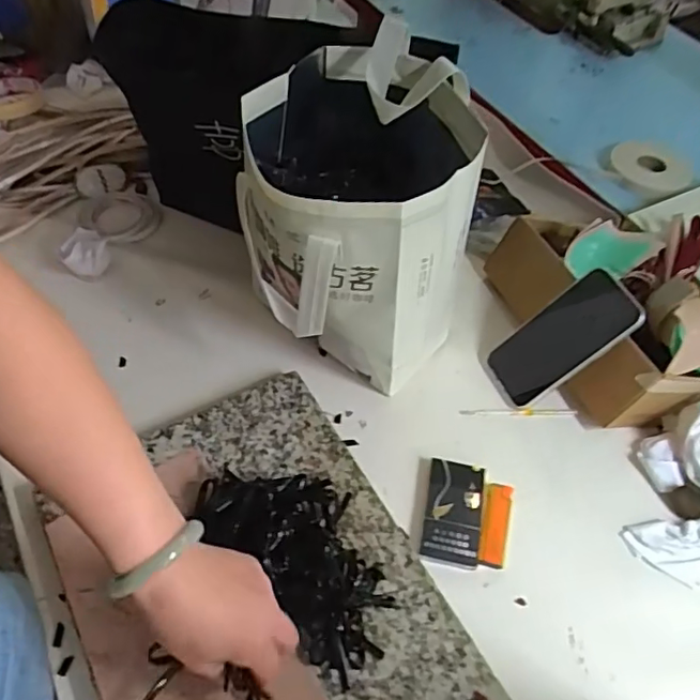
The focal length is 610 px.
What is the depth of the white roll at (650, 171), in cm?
80.7
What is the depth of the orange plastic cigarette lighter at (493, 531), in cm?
58.8
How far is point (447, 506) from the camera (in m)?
0.59
